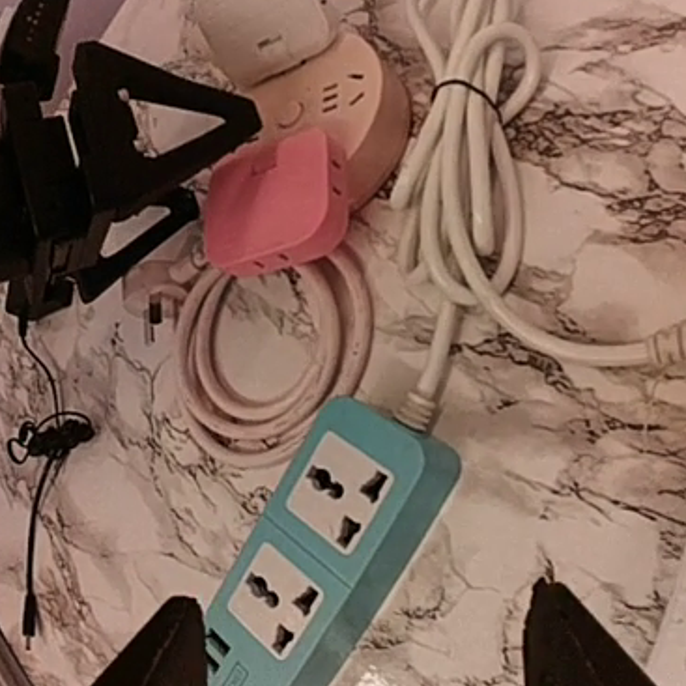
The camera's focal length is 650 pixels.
which direction should the robot hand go, and how much, to face the socket at (341, 100) straight on
Give it in centimetres. -> 0.5 left; 4.4 up
fingers to the teal power strip at (322, 557) how far
Give it in centimetres. Just the number. -> 12.7
How far is the socket at (341, 100) from me, looking through this camera (centimetres)? Just the number. -> 28.6
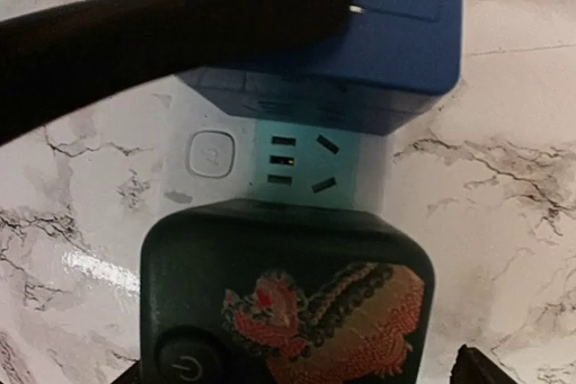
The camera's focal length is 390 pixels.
which direction should the robot hand go, and how much, to face the red dragon at (286, 333) straight on
Give it in centimetres. -> 0.3 left; 3.5 up
How far is the red dragon at (286, 333) from me, looking through this camera (centimetres)? Just the number. -> 6.5
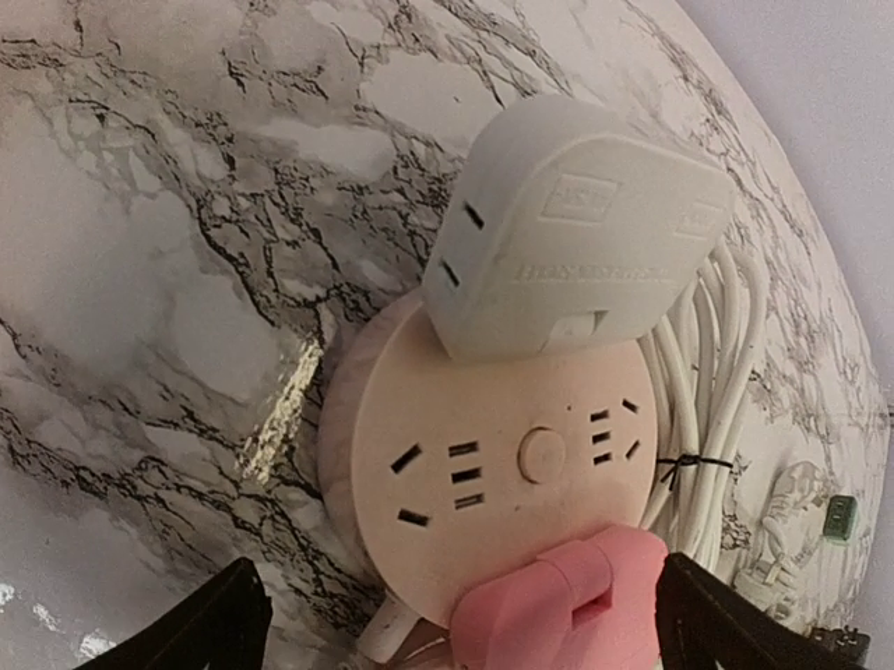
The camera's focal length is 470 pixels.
which direction should the robot hand go, and how much, to face the white adapter at (573, 229) straight on
Give it in centimetres. -> 2.1 right; 7.1 up
How far is the pink plug at (565, 614) from me, looking through this camera (centimetres)? Just the number. -> 9.7
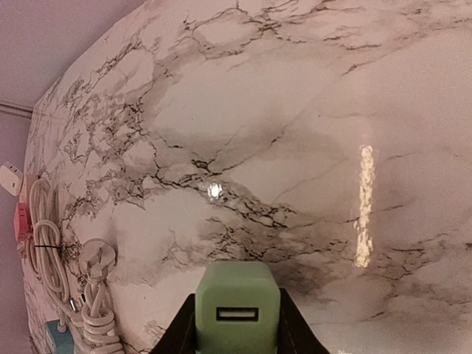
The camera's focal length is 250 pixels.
How far is the green USB charger at (236, 310) from me, looking through this camera (centimetres)? Just the number. -> 7.2
